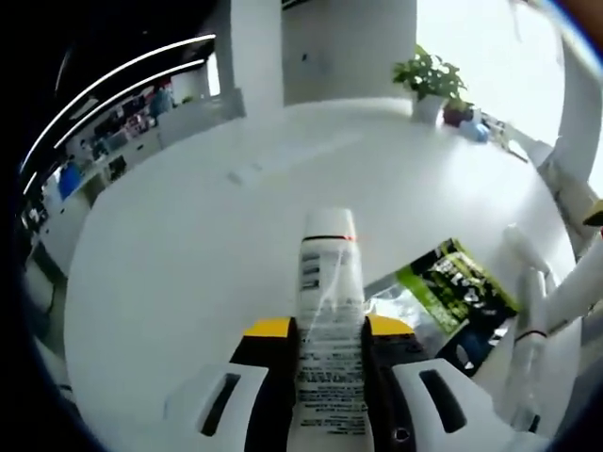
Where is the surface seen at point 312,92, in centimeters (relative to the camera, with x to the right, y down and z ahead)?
(-12.1, -197.5, 235.0)

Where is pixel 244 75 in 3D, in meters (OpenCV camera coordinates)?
(-0.872, -1.781, 1.645)

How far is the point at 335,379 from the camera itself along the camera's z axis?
0.078 meters

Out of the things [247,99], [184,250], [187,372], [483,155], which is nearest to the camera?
[187,372]

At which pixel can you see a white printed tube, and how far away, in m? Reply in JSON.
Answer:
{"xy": [328, 273], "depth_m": 0.118}

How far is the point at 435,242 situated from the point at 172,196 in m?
0.395

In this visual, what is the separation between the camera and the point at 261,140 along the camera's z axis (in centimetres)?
42.6

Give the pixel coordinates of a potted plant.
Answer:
(429,71)

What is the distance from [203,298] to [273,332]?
0.345ft

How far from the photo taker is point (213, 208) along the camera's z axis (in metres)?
0.240

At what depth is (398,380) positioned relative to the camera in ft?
0.165

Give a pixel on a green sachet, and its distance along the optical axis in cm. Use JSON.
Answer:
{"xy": [452, 287], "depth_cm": 14.5}

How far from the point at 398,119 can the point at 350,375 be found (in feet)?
2.580

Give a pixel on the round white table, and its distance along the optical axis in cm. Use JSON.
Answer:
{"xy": [188, 245], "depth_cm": 19.3}

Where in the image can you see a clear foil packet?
(396, 306)

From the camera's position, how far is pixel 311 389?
75 millimetres

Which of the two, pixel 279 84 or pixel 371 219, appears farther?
pixel 279 84

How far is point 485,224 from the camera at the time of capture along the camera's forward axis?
20.7cm

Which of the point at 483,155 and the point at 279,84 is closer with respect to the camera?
the point at 483,155

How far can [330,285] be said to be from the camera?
0.112 meters

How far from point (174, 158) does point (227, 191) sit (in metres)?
0.346

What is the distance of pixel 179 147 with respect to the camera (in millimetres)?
510
